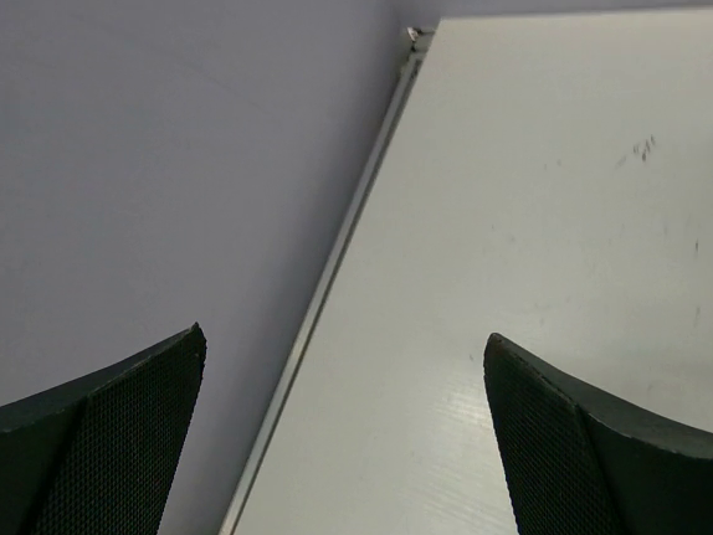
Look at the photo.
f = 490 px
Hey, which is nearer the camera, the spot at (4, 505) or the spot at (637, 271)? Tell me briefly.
The spot at (4, 505) is closer.
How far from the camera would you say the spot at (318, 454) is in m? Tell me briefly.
0.409 meters or so.
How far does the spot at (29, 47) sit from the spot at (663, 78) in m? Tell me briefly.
Around 0.501 meters, point to point.
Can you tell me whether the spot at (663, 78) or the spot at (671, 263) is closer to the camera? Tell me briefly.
Looks like the spot at (671, 263).
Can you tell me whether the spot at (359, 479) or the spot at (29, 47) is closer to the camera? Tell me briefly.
Looks like the spot at (29, 47).
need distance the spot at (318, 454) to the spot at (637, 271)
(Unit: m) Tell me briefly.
The distance is about 0.303 meters.
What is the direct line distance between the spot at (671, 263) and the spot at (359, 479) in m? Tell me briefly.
I'd say 0.303 meters.
